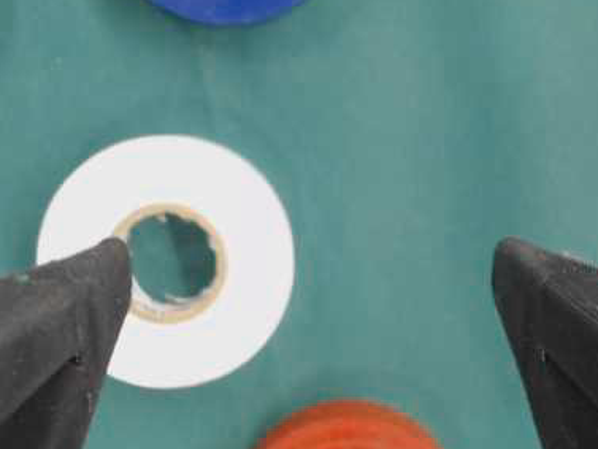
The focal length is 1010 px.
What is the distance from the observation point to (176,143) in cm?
30.1

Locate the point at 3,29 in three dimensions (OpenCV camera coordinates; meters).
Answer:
(-0.092, -0.061, 0.316)

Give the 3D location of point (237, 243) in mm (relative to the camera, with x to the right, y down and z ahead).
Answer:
(-19, 6, 304)

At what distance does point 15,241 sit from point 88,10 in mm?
77

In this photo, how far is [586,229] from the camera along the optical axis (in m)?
0.323

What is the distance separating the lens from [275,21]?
0.316m

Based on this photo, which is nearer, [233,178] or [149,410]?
[233,178]

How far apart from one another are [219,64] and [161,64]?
0.018m

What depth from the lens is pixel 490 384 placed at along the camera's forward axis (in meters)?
0.328

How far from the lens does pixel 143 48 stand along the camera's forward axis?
0.317 metres

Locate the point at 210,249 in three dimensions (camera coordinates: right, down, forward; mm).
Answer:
(-28, 8, 323)

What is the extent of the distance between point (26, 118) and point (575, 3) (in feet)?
0.578

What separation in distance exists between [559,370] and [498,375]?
191 mm

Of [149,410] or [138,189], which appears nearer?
[138,189]

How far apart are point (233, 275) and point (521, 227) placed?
9.4cm

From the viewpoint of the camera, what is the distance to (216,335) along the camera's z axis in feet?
1.007

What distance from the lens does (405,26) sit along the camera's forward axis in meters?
0.317

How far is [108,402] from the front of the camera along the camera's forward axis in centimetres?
32.8

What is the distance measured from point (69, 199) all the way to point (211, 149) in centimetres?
4.6

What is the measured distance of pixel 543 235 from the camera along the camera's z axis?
32.4 centimetres
